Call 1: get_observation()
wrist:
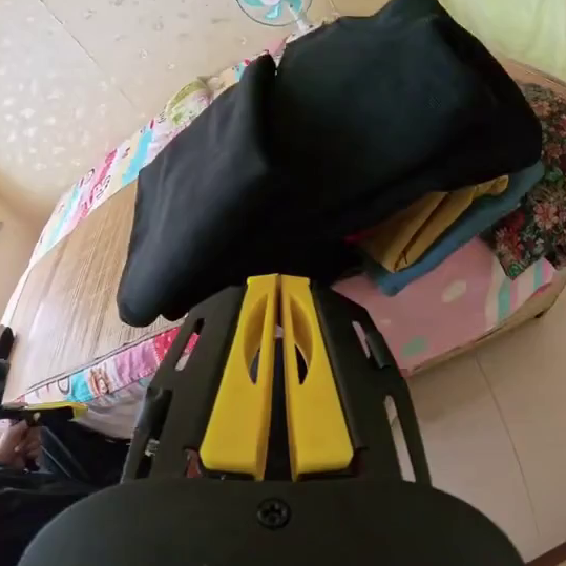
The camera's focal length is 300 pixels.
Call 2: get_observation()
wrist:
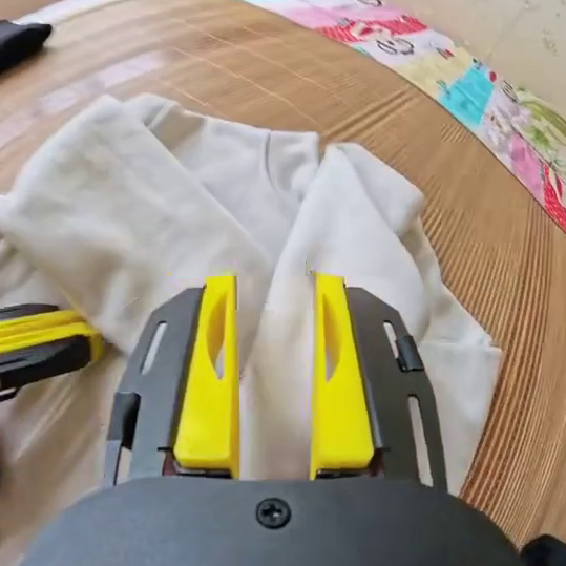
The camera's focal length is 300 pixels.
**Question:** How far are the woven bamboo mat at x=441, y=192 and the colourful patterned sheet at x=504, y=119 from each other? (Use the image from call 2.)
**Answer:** Roughly 2.0 ft

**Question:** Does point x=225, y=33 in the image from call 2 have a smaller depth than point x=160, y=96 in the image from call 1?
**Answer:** Yes

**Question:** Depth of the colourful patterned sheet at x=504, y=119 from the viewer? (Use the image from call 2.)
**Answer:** Roughly 2.1 ft

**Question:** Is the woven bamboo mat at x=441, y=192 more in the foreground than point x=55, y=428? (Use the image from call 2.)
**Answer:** No

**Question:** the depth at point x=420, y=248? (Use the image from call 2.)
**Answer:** Roughly 1.0 ft

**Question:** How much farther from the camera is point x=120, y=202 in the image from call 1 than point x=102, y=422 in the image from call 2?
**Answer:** 2.8 ft

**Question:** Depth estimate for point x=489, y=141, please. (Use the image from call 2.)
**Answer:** Roughly 1.7 ft

